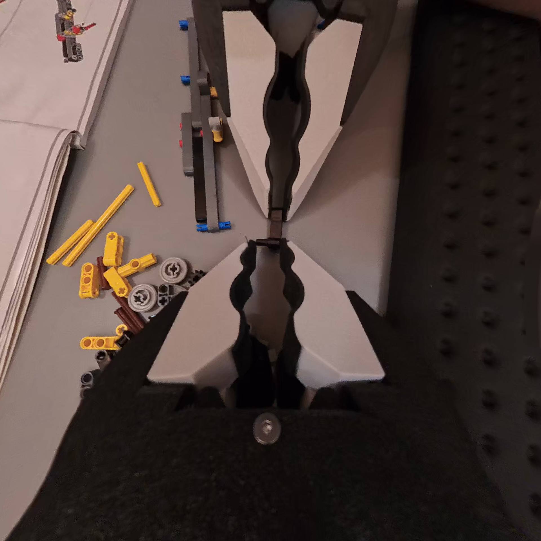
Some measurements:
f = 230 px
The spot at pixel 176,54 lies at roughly 20.2cm from the camera.
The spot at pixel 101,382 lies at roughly 6.2cm from the camera.
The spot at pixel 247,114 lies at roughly 12.4cm from the camera.
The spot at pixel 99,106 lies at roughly 18.9cm from the camera.
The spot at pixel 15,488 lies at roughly 12.8cm from the camera.
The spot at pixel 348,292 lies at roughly 9.7cm from the camera.
